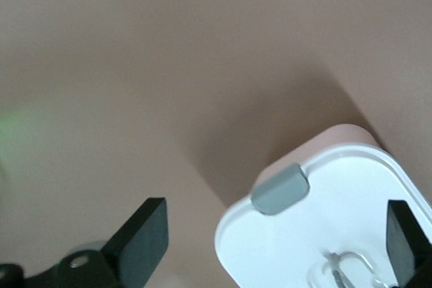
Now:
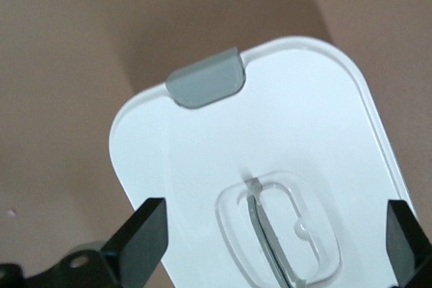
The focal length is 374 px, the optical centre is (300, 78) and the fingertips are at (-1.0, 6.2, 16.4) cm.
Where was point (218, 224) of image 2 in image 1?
out of view
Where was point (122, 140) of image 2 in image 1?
[227, 248]
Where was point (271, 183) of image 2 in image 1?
[346, 253]
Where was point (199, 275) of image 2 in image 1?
out of view
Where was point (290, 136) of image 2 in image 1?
[352, 218]
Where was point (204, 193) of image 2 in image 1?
[297, 272]
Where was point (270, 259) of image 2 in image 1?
out of view
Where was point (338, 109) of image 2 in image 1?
[383, 191]
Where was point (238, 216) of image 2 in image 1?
[326, 283]
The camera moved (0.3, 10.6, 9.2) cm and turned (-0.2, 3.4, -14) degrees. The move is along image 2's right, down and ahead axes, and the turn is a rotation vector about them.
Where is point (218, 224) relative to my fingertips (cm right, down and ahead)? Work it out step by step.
Match in image 1: out of view, so can't triangulate
Depth: about 33.4 cm
Right of the camera: about -7.3 cm
Down from the camera: about 13.2 cm
From the fingertips = (right, down, depth) - fingertips = (-7.3, 13.2, 33.4) - (-1.0, 6.2, 16.4) = (-6.3, 7.0, 17.0) cm
Would closing now pinch that exact spot? no
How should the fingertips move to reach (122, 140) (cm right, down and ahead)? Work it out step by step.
Match in image 1: (227, 248)
Lens distortion: small
Without the rotation = (227, 248) rotated by (0.2, -3.4, 14) degrees = (164, 224)
Parallax in y = 224 - 140 = 84 px
Pixels from centre = 224 - 78 = 146 px
Depth = (focal length * move down - pixels from centre * move ahead) / parallax = (374 * 10.6 - 146 * 9.2) / 84 = (3964.4 - 1343.2) / 84 = 2621.2 / 84 = 31.2 cm
Right of the camera = (x - centre x) * depth / focal length = (122 - 300) * 31.2 / 374 = -14.8 cm
Down from the camera = (y - centre y) * depth / focal length = (140 - 78) * 31.2 / 374 = 5.2 cm
From the fingertips = (right, down, depth) - fingertips = (-14.8, 5.2, 31.2) - (-1.0, 6.2, 16.4) = (-13.8, -1.0, 14.8) cm
Would closing now pinch that exact spot? no
